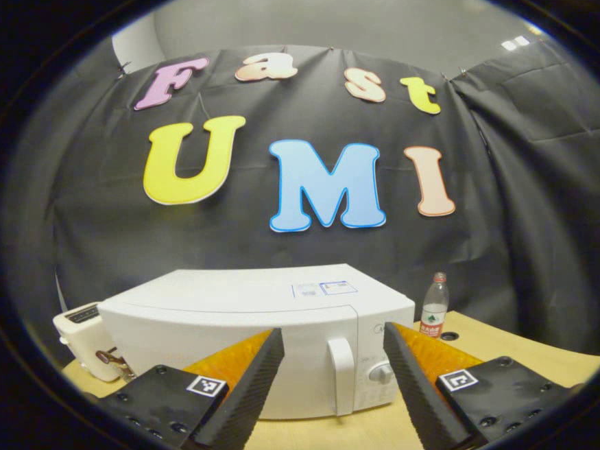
Operator: how much deeper in the frame is point (472, 245) than the microwave seen at (253, 301)
a: 217 mm
b: 400 mm
c: 737 mm
Robot: b
Operator: what is distance between the microwave seen at (253, 301) and point (401, 75)
a: 612 mm
b: 1251 mm
c: 2560 mm
d: 299 mm
Robot: b
Operator: point (401, 75) vs point (319, 284), which is further away
a: point (401, 75)
b: point (319, 284)
Robot: a
Operator: Can you tell how far point (180, 361) is from the camera?
a: 72 mm
b: 187 mm
c: 116 mm
d: 300 mm
Robot: b
Operator: Which of point (223, 359) and point (223, 169) is at the front, depth-wise?
a: point (223, 359)
b: point (223, 169)
Robot: a
Operator: Along the viewing direction, how far away is point (197, 237)?
a: 579 mm
b: 374 mm
c: 242 mm
Robot: a
